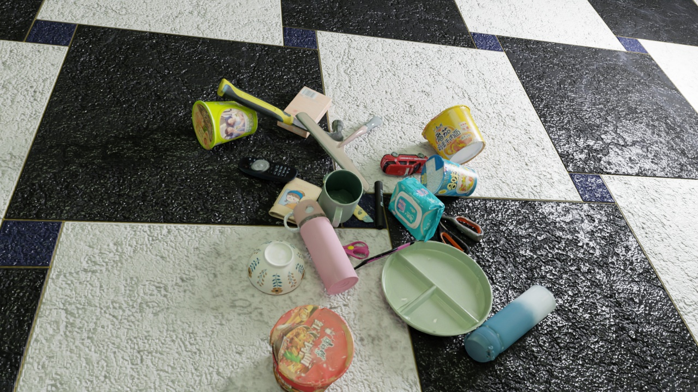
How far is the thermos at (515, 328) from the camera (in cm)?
99.2
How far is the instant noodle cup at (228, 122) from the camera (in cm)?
116.4
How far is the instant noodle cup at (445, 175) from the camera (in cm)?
119.7
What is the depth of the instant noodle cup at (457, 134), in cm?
127.4
